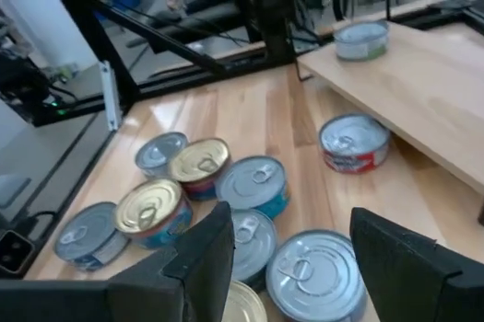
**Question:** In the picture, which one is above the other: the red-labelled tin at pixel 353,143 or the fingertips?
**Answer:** the red-labelled tin at pixel 353,143

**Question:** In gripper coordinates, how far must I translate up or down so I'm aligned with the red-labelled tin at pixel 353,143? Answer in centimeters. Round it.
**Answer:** 4cm down

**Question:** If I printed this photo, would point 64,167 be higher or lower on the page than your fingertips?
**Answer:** higher

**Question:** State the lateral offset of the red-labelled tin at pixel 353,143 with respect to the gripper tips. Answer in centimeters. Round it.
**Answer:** 9cm right

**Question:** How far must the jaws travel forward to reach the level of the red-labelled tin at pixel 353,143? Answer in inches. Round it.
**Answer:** 10in

